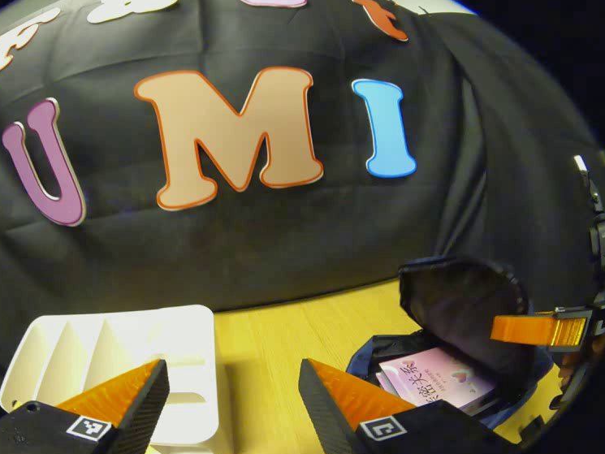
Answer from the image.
**Question:** The spot at pixel (x=123, y=236) from the spot at pixel (x=170, y=153), distance (meters)? Return JSON.
**Answer:** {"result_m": 0.196}

**Question:** Which would the camera see as farther away: the spot at pixel (x=178, y=287) or the spot at pixel (x=123, y=236)? Return JSON.
**Answer:** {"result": "spot at pixel (x=178, y=287)"}

**Question:** How far from the camera would you say the spot at pixel (x=247, y=218) is (meters)? Return JSON.
**Answer:** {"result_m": 0.467}

**Question:** What's the length of the vector from the spot at pixel (x=224, y=81) to the spot at pixel (x=178, y=287) (meters)? Return JSON.
**Answer:** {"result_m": 0.439}

**Question:** i need the depth for the spot at pixel (x=224, y=81)
(Unit: meters) Return JSON.
**Answer:** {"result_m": 0.346}

**Question:** What is the Euclidean distance between the spot at pixel (x=64, y=104) and the spot at pixel (x=247, y=218) (meters)? Return JSON.
**Answer:** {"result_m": 0.434}

**Question:** The spot at pixel (x=166, y=279) and the spot at pixel (x=170, y=153): which is further from the camera? Return JSON.
**Answer:** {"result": "spot at pixel (x=166, y=279)"}

